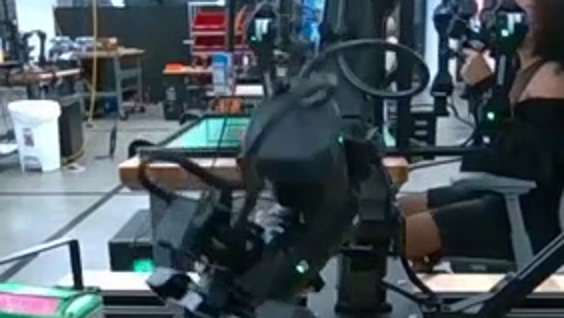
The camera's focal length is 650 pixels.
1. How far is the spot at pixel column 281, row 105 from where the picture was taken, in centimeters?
44.3 centimeters
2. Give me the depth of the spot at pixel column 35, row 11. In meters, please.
5.213 meters
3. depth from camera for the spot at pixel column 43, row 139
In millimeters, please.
5227 millimeters
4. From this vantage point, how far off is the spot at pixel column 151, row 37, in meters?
5.214 meters
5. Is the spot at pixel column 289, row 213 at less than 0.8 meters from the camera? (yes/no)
Yes
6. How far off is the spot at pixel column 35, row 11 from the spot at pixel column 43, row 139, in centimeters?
98.8 centimeters
